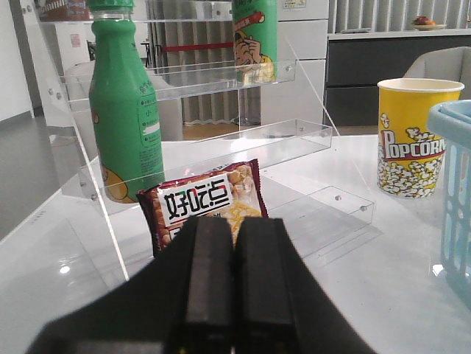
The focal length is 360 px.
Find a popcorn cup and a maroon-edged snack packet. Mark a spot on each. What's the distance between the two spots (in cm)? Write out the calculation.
Popcorn cup: pixel (411, 151), depth: about 55.4 cm
Maroon-edged snack packet: pixel (226, 192), depth: about 38.6 cm
Gap across the image: about 28.1 cm
Depth gap = 55.4 - 38.6 = 16.8 cm
Straight-line distance = sqrt(gap across the image^2 + depth gap^2) = sqrt(28.1^2 + 16.8^2) = 32.7 cm
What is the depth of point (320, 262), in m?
0.44
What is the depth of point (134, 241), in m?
0.50
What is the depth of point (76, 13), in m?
0.44
